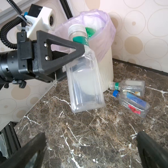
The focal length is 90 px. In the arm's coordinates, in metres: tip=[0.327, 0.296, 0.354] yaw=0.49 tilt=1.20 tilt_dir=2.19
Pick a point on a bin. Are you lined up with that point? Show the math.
Bin: at (107, 69)
Going straight down, the gripper lands at: (118, 159)
Gap right in the image ≈ 0.017 m, after correcting for the viewing angle (in raw pixels, the point is left of the landing spot)
Gap up in the image ≈ 0.297 m
Image right, in the arm's axes = (cos(yaw), sin(yaw)) = (cos(0.49), sin(0.49)) = (0.882, 0.471)
Image up, in the arm's axes = (-sin(yaw), cos(yaw)) = (-0.471, 0.882)
Move = gap right × image right + gap up × image up = 0.017 × (0.882, 0.471) + 0.297 × (-0.471, 0.882) = (-0.125, 0.270) m
Goal = tip + move = (0.327, 0.296) + (-0.125, 0.270) = (0.202, 0.566) m
Distance to move = √((-0.125)² + 0.270²) = 0.298 m
Lined up (within 0.02 m)? 0.298 ≥ 0.02, so no
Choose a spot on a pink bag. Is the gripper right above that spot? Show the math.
Pink bag: at (103, 29)
Going straight down, the gripper lands at: (118, 159)
Gap right in the image ≈ 0.036 m, after correcting for the viewing angle (in raw pixels, the point is left of the landing spot)
Gap up in the image ≈ 0.297 m
Image right, in the arm's axes = (cos(yaw), sin(yaw)) = (cos(0.49), sin(0.49)) = (0.882, 0.471)
Image up, in the arm's axes = (-sin(yaw), cos(yaw)) = (-0.471, 0.882)
Move = gap right × image right + gap up × image up = 0.036 × (0.882, 0.471) + 0.297 × (-0.471, 0.882) = (-0.108, 0.279) m
Goal = tip + move = (0.327, 0.296) + (-0.108, 0.279) = (0.219, 0.575) m
Distance to move = √((-0.108)² + 0.279²) = 0.299 m
Lined up (within 0.02 m)? 0.299 ≥ 0.02, so no
